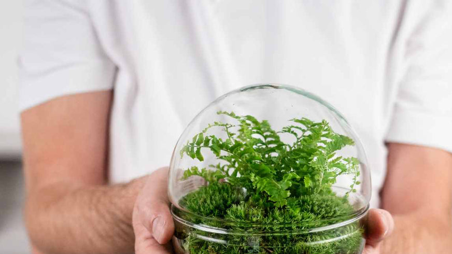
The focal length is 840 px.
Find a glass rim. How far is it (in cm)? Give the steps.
Pixel: (262, 233)
Opposite edges: (174, 221), (359, 219)
Size in the image = sqrt((359 - 174)^2 + (221 - 219)^2) = 185 px
Real size ≈ 14.8 cm
Distance from the camera = focal length * real size / size in the image = 840 * 14.8 / 185 = 67.2 cm
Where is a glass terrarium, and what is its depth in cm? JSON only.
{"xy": [269, 194], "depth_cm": 65.0}
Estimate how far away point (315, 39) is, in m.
0.946
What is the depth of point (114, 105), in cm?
94.9
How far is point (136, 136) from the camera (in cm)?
95.3
